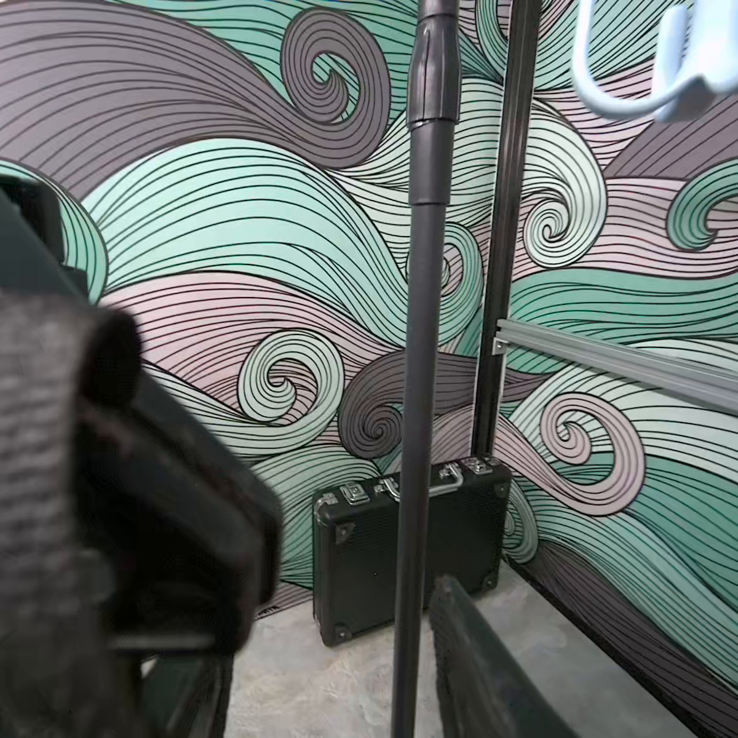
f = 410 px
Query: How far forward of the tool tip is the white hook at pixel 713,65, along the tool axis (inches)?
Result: 3.5 in
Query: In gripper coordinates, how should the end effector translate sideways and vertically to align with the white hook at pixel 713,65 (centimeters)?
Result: Right: 11.7 cm, then up: 10.8 cm
